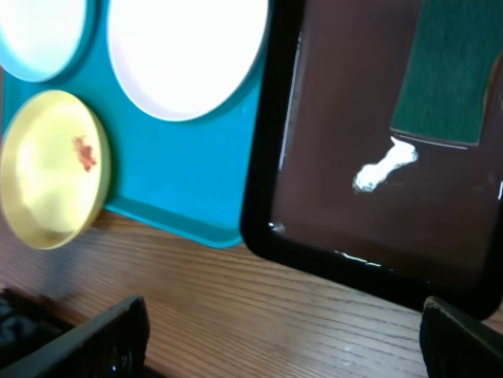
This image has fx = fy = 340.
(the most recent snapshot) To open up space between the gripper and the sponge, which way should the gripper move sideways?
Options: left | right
left
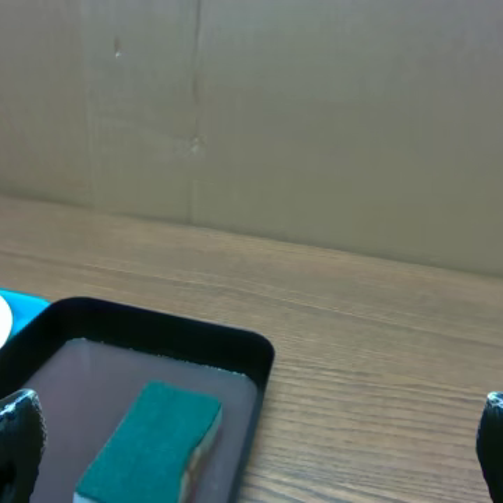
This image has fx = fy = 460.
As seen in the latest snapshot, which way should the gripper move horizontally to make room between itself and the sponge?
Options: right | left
right
